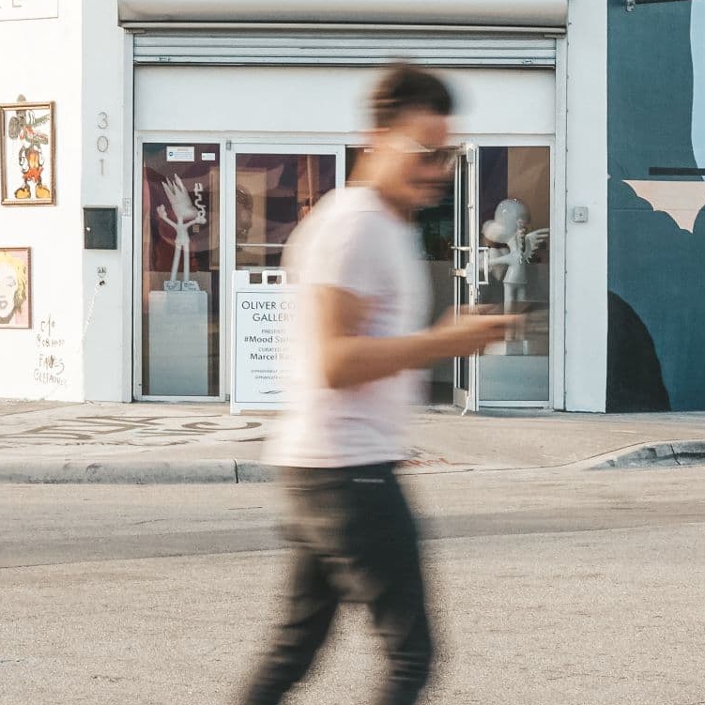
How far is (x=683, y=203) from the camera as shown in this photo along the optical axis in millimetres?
18389

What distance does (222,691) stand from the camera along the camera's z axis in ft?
22.5

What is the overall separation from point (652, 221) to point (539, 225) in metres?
1.10

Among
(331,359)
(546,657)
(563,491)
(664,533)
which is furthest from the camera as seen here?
(563,491)

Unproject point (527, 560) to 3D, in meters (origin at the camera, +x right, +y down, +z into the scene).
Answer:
(0.91, 1.09, 9.95)

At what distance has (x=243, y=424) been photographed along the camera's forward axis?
16229 millimetres

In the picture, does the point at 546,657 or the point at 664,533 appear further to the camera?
the point at 664,533

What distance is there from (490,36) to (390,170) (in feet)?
45.3

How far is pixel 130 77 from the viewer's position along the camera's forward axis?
1790 cm

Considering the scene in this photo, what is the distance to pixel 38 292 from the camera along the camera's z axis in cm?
1842

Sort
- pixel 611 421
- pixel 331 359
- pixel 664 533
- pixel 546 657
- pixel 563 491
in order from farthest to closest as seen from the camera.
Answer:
pixel 611 421 → pixel 563 491 → pixel 664 533 → pixel 546 657 → pixel 331 359

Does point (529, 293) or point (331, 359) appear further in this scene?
point (529, 293)

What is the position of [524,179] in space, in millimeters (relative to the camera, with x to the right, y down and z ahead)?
(1640, -1650, 18139)

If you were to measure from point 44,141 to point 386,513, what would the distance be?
14474mm

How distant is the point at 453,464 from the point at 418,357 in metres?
10.7

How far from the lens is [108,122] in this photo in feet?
58.7

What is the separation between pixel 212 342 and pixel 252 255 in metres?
0.91

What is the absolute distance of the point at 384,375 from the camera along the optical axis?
4288 millimetres

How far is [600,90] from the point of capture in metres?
18.0

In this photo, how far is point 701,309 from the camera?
1849cm

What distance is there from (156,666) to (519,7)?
11.6 m

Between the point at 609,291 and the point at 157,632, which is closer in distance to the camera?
the point at 157,632

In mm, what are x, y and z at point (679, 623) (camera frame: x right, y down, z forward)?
(1409, 1170, 8241)
